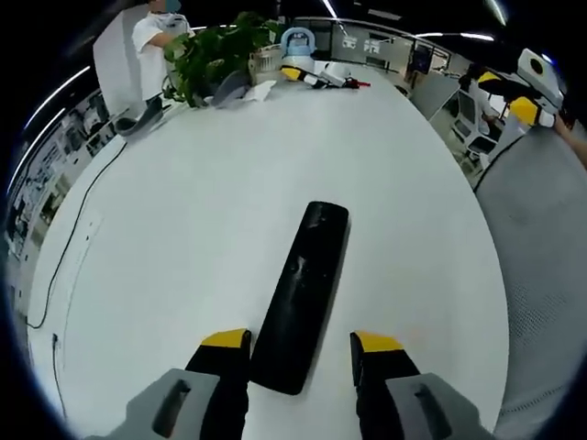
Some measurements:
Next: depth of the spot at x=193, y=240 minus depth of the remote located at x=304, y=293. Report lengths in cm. 3.9 centimetres.
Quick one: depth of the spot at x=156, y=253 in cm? 15.4 centimetres.
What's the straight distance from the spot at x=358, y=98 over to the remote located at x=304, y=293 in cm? 49.0 centimetres.
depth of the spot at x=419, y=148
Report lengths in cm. 26.3 centimetres.
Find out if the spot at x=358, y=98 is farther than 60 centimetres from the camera No.
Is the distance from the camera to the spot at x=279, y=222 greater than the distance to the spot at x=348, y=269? Yes.
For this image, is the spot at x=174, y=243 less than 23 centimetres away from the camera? Yes.
